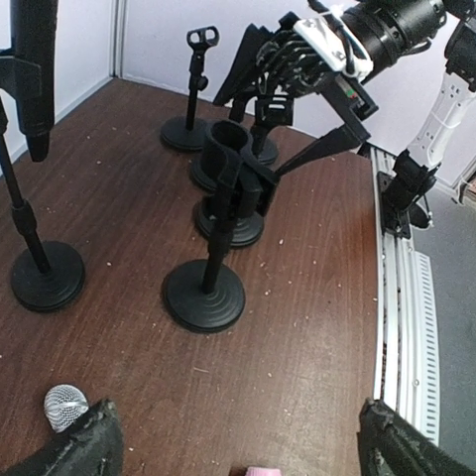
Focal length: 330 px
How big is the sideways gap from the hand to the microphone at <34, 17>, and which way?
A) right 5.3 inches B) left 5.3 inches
B) left 5.3 inches
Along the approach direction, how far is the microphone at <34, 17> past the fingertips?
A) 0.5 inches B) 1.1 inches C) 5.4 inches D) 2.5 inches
C) 5.4 inches
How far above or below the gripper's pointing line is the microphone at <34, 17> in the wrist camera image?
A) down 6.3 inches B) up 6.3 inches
B) up 6.3 inches
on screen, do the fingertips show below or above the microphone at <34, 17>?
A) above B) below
B) below
